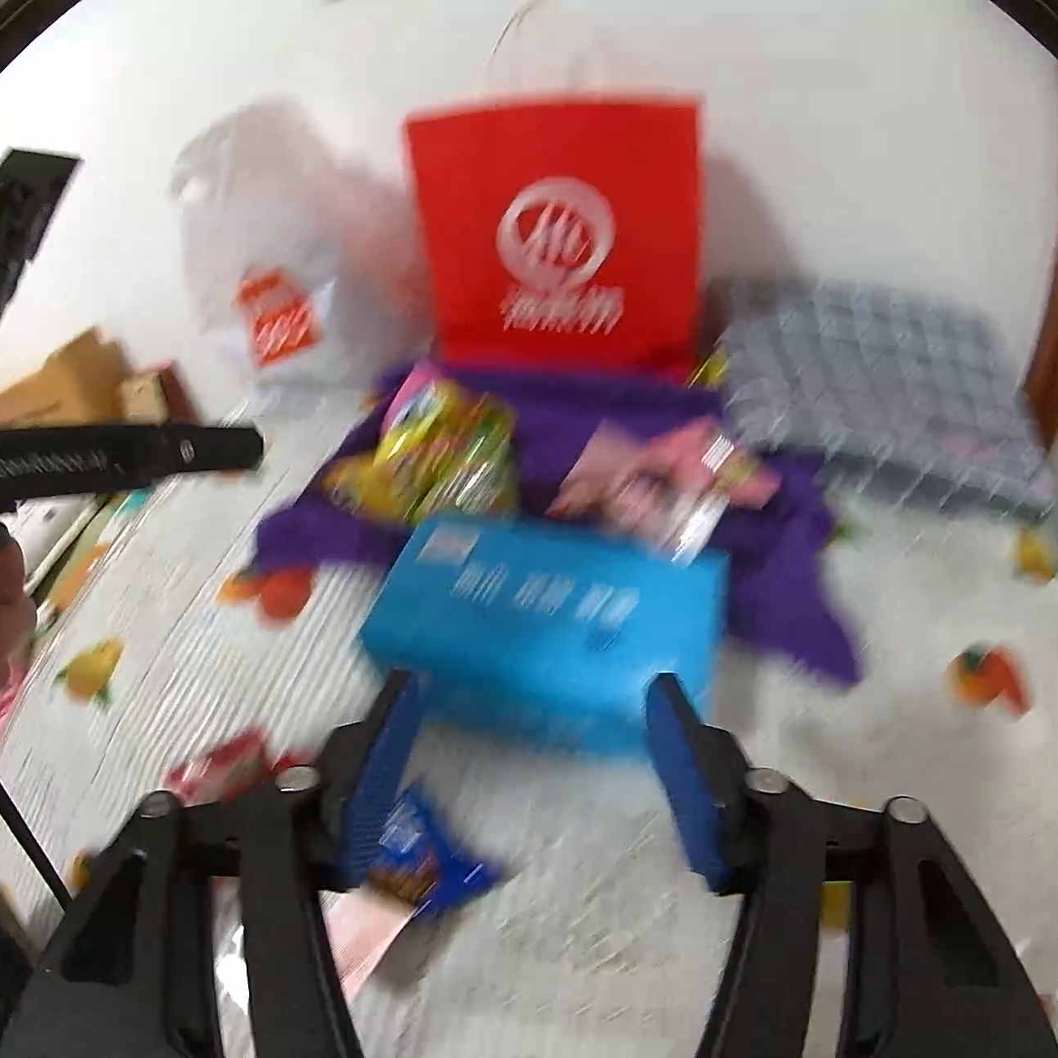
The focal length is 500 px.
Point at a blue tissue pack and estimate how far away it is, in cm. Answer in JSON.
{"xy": [538, 633], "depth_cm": 20.5}
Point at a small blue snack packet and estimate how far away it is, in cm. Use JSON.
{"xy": [421, 865], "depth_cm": 18.0}
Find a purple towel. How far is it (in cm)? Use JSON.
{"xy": [777, 608], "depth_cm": 23.7}
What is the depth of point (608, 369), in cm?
40.8
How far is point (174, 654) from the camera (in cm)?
27.6
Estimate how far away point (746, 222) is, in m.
0.381
